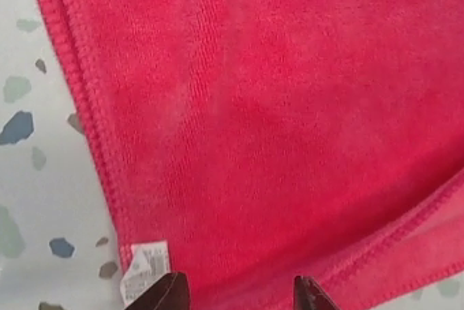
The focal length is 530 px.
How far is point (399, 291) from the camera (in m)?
0.267
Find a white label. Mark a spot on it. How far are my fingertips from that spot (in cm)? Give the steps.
Where the fingertips would meet: at (238, 286), depth ≈ 14.8 cm
White label: at (152, 265), depth ≈ 22.1 cm
Forward = object depth − fingertip depth = 22.1 − 14.8 = 7.3 cm
Right of the fingertips ≈ -4.0 cm
Down from the fingertips ≈ 0.3 cm
Straight-line distance = √(forward² + right² + down²) = √(7.3² + (-4.0)² + 0.3²) = 8.3 cm
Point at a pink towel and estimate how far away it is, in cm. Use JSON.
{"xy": [363, 78], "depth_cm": 23.8}
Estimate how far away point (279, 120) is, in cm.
22.8
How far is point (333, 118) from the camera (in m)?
0.237
